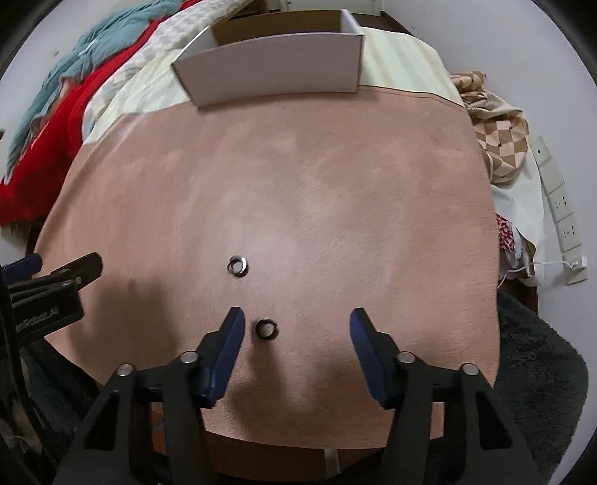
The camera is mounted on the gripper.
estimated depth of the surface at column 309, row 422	115 millimeters
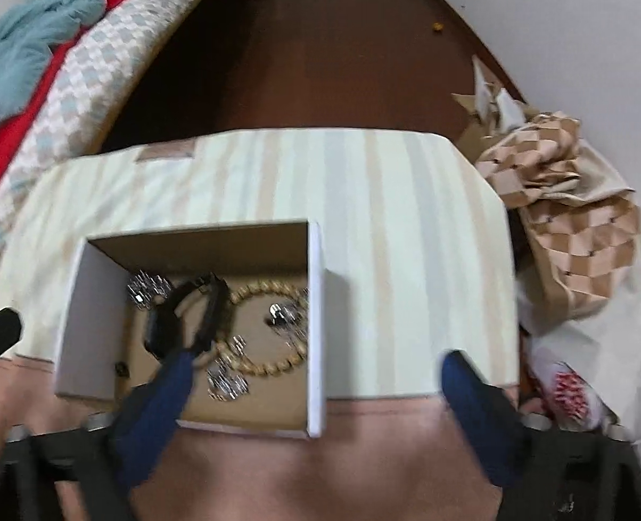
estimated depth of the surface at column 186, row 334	236 millimeters
